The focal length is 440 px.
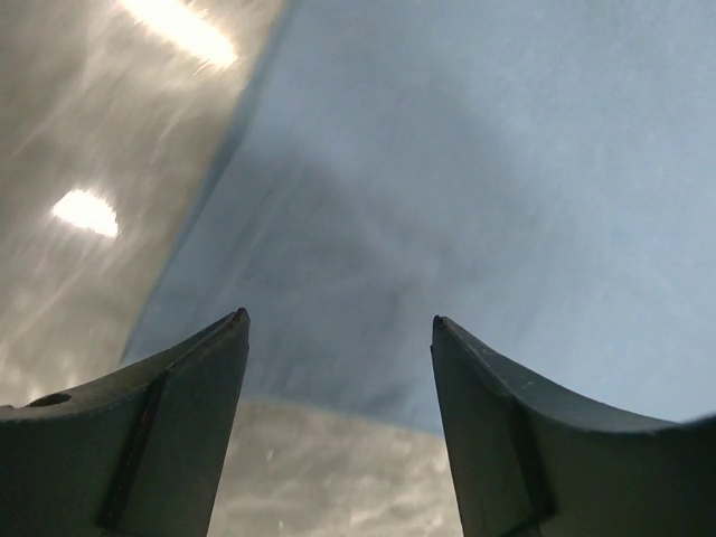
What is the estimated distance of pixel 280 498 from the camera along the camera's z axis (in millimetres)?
206

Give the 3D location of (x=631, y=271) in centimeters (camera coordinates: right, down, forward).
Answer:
(14.9, 0.0, 23.5)

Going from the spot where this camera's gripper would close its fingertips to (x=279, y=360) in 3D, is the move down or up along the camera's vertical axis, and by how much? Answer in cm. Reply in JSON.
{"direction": "down", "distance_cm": 1.9}

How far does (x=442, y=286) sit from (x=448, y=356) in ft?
0.250

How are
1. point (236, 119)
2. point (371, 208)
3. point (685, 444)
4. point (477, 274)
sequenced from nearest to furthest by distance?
point (685, 444)
point (236, 119)
point (371, 208)
point (477, 274)

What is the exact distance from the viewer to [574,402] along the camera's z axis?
0.077m

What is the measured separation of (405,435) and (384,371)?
42 mm

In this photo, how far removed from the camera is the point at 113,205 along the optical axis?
0.143m

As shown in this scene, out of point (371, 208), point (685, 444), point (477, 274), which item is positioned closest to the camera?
point (685, 444)

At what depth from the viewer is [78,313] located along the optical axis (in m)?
0.150

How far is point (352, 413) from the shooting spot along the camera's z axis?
0.668 ft

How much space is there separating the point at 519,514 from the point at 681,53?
225 mm

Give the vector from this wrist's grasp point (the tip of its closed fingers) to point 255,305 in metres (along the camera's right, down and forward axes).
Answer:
(-0.033, -0.004, 0.020)

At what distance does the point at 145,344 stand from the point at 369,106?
12.0 cm

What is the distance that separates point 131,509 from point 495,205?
0.554 feet

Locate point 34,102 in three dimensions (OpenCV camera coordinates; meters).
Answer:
(-0.094, -0.050, 0.127)

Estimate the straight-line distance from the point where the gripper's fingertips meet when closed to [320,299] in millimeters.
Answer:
31

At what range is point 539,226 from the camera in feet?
0.669

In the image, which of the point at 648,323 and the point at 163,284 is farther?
the point at 648,323

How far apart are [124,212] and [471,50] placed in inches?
5.44

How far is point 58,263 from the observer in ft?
0.469

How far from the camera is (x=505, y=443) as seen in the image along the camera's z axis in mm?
76

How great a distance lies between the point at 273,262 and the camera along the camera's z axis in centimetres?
16.6

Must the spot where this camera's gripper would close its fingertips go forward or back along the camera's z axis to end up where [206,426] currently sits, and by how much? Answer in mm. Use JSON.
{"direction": "back", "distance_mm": 40}

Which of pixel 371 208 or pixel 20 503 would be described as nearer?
pixel 20 503

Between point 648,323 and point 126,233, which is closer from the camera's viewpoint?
point 126,233

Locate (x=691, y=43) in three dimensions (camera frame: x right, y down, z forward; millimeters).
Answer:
(153, -104, 198)
